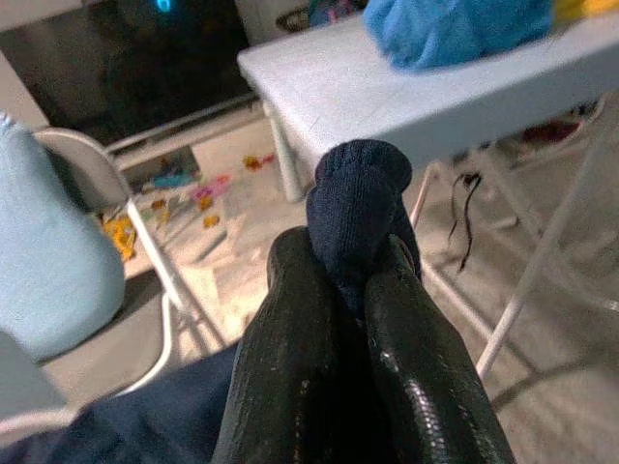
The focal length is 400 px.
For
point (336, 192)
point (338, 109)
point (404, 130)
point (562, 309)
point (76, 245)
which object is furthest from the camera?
point (562, 309)

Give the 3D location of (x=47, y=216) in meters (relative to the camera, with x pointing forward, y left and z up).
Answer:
(0.696, 0.473, 0.030)

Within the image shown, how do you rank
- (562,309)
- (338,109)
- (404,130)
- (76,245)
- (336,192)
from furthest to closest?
(562,309) > (76,245) > (338,109) > (404,130) > (336,192)

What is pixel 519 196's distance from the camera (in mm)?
680

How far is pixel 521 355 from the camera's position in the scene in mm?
914

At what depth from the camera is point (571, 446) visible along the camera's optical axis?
2.473 ft

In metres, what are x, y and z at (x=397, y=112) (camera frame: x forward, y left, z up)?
(0.316, -0.068, 0.097)

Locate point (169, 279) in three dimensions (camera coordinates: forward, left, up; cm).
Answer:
(79.6, 29.1, -9.6)

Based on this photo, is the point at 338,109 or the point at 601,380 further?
the point at 601,380

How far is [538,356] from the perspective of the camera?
0.902 meters

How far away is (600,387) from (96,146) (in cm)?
114.6

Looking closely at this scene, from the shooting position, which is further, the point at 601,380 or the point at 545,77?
the point at 601,380

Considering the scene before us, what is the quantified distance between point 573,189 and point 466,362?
70.3 centimetres

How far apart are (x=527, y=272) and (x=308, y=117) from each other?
21.49 inches

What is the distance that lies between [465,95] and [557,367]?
0.813 m

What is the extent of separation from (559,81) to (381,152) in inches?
12.20

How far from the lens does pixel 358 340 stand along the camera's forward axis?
7.0 cm

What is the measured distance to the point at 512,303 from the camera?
2.402 ft

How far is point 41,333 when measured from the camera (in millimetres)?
687

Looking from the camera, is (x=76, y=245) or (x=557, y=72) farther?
(x=76, y=245)

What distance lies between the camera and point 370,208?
75 millimetres

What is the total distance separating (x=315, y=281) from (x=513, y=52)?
0.376m

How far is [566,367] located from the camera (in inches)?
34.08
